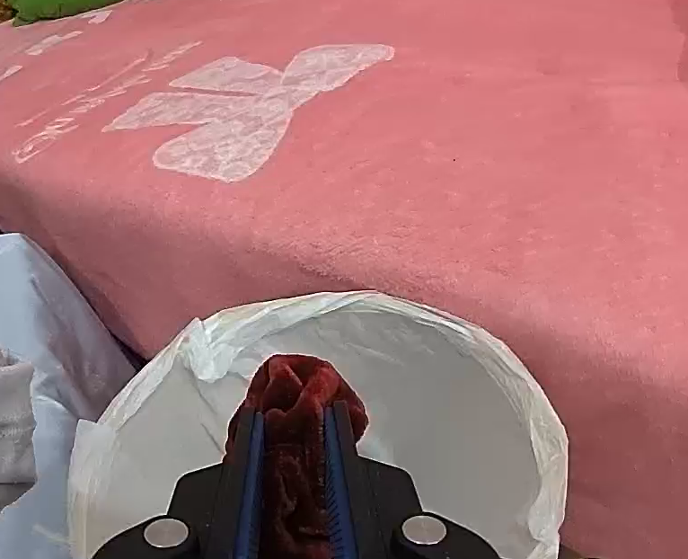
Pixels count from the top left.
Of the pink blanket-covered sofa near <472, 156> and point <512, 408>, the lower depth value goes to point <512, 408>.
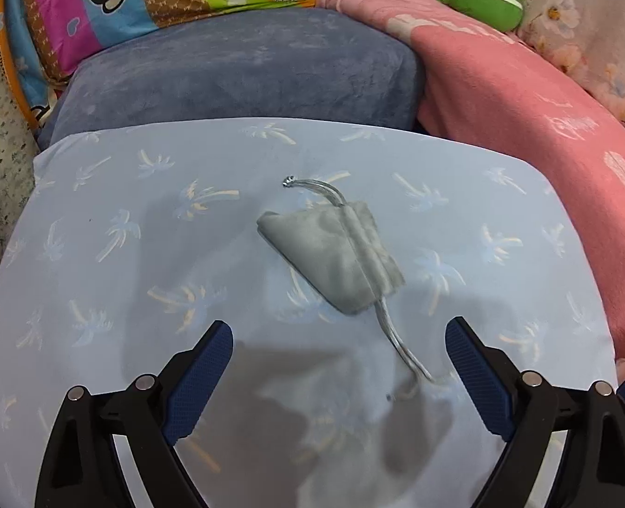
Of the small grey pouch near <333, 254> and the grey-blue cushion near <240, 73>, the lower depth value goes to the small grey pouch.
